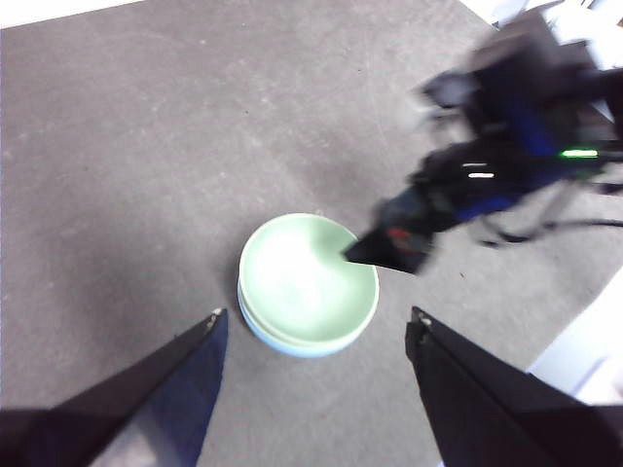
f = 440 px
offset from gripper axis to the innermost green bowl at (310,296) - Left by 0.011 m and down by 0.165 m.
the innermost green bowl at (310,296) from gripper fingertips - 0.367 m.
